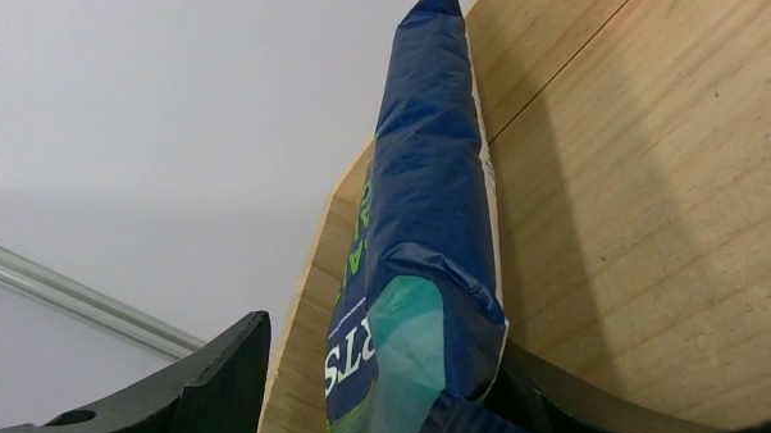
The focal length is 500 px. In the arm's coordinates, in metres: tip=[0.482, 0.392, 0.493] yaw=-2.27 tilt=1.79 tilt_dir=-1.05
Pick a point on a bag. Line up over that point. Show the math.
Bag: pixel (416, 337)
Spot straight below the gripper: (369, 330)
Gap right in the picture ≈ 0.034 m
Gap up in the picture ≈ -0.054 m
Picture right, in the arm's axes = (cos(yaw), sin(yaw)) = (cos(-2.27), sin(-2.27)) = (-0.644, -0.765)
Picture up, in the arm's axes = (-sin(yaw), cos(yaw)) = (0.765, -0.644)
Move = gap right × picture right + gap up × picture up = 0.034 × (-0.644, -0.765) + (-0.054) × (0.765, -0.644) = (-0.063, 0.009) m
Goal = tip + move = (0.482, 0.392) + (-0.063, 0.009) = (0.419, 0.401) m
Distance to move = √((-0.063)² + 0.009²) = 0.064 m
Lined up before the move (within 0.02 m)? 0.064 ≥ 0.02, so no
